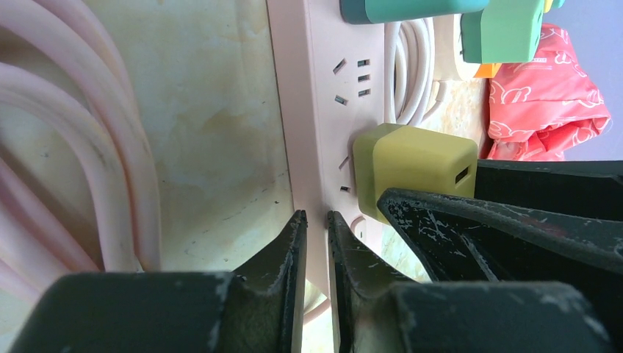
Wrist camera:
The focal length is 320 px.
[INFO] gripper lateral delta to the pink cloth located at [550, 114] (inches): right by 11.7
[INFO] the pink cloth range from camera (inches): 15.7
